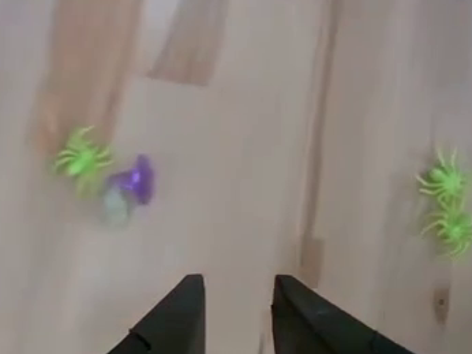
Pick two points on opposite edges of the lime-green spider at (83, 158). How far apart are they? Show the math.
Physical size ≈ 2.1 cm
Edges: (66, 146), (100, 171)
Apparent size = sqrt((100 - 66)^2 + (171 - 146)^2) = 42 px
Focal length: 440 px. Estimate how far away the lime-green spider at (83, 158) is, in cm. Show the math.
Distance from the camera = focal length * physical size / apparent size = 440 * 2.1 / 42 = 22.0 cm
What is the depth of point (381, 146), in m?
0.222
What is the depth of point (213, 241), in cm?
21.3
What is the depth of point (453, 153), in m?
0.222
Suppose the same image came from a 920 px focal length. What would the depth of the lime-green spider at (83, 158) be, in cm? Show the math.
Distance from the camera = focal length * physical size / apparent size = 920 * 2.1 / 42 = 46.0 cm
